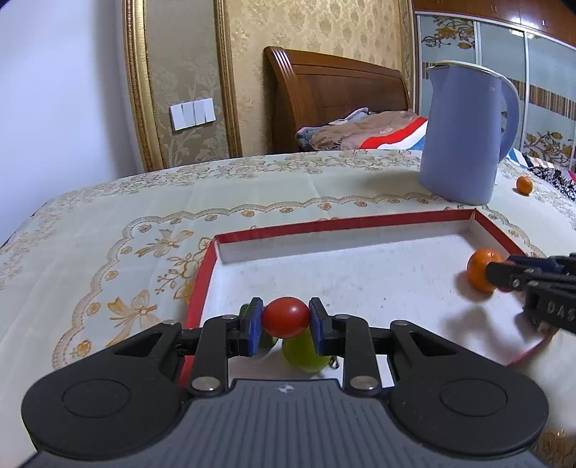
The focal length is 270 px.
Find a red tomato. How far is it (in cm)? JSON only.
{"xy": [287, 315], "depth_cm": 13.2}
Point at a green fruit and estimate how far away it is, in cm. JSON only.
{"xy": [298, 351], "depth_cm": 14.6}
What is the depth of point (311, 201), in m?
0.39
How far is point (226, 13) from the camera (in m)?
0.73
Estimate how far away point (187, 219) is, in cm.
36.6
